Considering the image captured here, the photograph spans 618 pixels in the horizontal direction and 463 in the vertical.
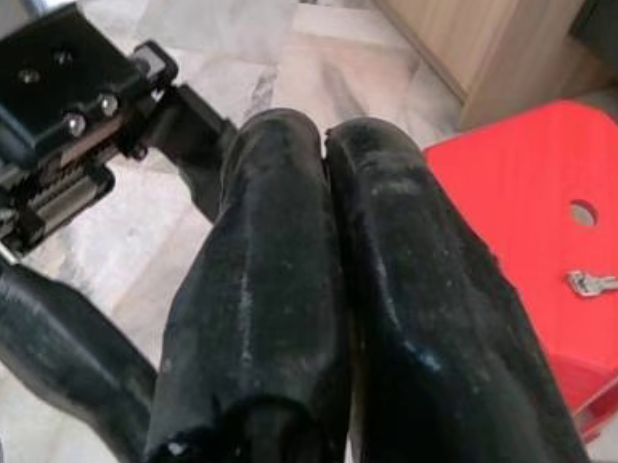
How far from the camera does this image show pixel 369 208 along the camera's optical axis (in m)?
0.07

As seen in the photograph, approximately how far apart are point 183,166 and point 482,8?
973 millimetres

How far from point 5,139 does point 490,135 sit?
1.890 ft

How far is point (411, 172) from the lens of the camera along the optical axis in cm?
7.5

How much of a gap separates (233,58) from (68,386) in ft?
3.89

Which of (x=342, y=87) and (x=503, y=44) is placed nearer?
(x=503, y=44)

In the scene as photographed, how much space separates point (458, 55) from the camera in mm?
1144

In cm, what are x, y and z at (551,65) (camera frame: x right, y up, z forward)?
(44.5, 30.6, 116.7)

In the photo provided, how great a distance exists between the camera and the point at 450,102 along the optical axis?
4.110ft

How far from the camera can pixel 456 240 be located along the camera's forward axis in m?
0.07

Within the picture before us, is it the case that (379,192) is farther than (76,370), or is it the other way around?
(76,370)

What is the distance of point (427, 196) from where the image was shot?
0.233 ft

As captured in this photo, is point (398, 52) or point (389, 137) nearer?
point (389, 137)

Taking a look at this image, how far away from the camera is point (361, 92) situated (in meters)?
1.24

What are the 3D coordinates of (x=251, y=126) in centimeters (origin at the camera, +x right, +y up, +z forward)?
(-0.8, 1.5, 9.1)

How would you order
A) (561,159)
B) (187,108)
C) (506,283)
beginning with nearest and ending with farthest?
(506,283)
(187,108)
(561,159)

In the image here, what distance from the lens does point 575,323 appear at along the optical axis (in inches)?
21.70

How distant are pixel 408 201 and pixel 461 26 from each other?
113.3 cm

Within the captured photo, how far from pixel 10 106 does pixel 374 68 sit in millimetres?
1194

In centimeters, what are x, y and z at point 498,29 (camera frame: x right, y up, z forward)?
(31.0, 32.9, 103.3)

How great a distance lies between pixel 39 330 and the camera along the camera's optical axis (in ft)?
0.45

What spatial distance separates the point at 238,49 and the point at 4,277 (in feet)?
3.92

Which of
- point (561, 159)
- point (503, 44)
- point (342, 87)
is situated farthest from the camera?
point (342, 87)
